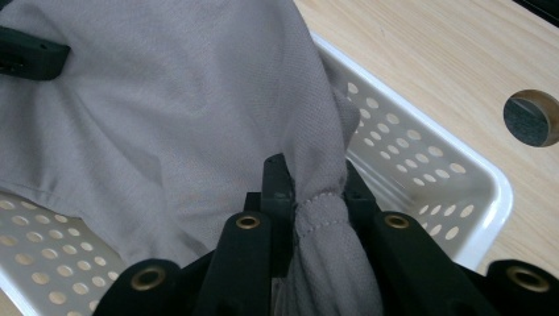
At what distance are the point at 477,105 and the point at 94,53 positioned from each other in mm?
281

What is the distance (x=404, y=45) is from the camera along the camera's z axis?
251 mm

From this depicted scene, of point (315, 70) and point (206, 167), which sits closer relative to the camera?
point (315, 70)

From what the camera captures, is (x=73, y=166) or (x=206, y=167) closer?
(x=206, y=167)

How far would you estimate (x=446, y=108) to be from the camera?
0.237m

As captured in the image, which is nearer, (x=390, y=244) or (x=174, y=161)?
(x=390, y=244)

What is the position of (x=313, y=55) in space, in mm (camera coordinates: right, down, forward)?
(12, -34, 97)

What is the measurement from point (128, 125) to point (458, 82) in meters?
0.256

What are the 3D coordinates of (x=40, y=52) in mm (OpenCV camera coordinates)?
(-113, -50, 134)

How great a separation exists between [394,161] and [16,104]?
0.790 feet

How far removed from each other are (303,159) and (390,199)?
159mm

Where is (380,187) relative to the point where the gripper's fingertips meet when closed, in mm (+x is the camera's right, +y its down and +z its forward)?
(70, 17, 111)

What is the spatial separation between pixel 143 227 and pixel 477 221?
0.186 meters

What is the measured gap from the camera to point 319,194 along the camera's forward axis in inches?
3.16

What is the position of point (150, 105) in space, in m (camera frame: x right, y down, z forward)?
(-0.074, -0.030, 0.166)

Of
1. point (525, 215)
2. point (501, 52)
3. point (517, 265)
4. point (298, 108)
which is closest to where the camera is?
point (517, 265)

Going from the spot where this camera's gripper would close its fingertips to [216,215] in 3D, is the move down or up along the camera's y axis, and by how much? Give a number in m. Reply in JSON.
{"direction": "down", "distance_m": 0.023}

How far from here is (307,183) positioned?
84mm

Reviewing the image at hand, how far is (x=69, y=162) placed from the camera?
0.176m

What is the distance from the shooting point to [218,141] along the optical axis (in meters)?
0.155

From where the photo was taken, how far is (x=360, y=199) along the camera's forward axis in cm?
8.0

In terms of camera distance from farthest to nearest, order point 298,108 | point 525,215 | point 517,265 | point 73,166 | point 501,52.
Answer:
point 501,52 → point 525,215 → point 73,166 → point 298,108 → point 517,265

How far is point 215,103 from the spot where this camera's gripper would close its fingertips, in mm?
72

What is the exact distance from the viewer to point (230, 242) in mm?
65

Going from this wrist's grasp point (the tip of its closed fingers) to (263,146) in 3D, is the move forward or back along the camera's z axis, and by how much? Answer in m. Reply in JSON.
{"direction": "forward", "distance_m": 0.035}

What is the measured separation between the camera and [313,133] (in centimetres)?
8.7
